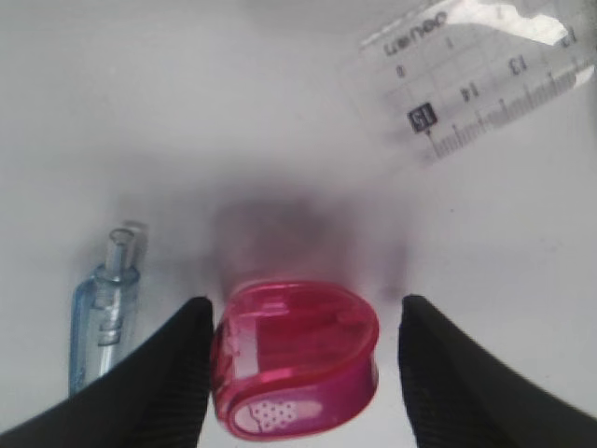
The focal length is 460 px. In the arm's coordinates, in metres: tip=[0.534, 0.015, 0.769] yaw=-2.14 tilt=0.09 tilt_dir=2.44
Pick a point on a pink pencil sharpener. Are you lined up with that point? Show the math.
Pink pencil sharpener: at (297, 355)
Where the gripper would land: (307, 329)
Offset right in the picture ~ -0.003 m
Offset up in the picture ~ 0.010 m, after correcting for the viewing angle (in raw pixels, the point is below the landing spot)
Picture right, in the arm's axes = (cos(yaw), sin(yaw)) = (cos(-2.14), sin(-2.14)) = (-0.539, -0.842)
Picture up, in the arm's axes = (-sin(yaw), cos(yaw)) = (0.842, -0.539)
Move = offset right * picture right + offset up * picture up = -0.003 * (-0.539, -0.842) + 0.010 * (0.842, -0.539) = (0.010, -0.003) m
Target = tip + move = (0.534, 0.015) + (0.010, -0.003) = (0.544, 0.012) m
Length of the move = sqrt(0.010**2 + (-0.003)**2) = 0.010 m
Lined up (within 0.02 m)? 0.010 < 0.02, so yes
